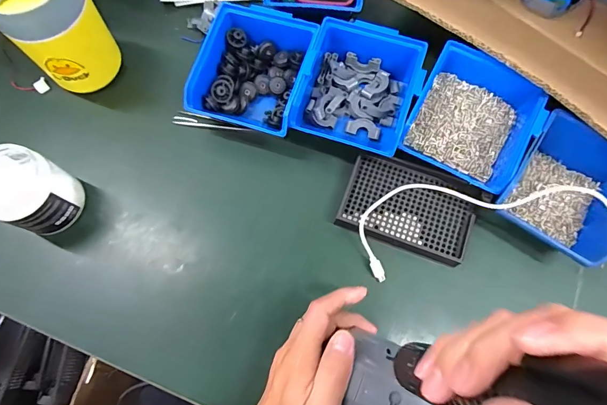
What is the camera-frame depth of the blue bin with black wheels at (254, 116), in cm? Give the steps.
Opposite edges: (267, 15), (233, 124)
Physical size across the view ≈ 13.2 cm
Size in the image = sqrt((267 - 233)^2 + (124 - 15)^2) = 114 px
Focal length ≈ 380 px
Depth = focal length * physical size / size in the image = 380 * 13.2 / 114 = 44.0 cm
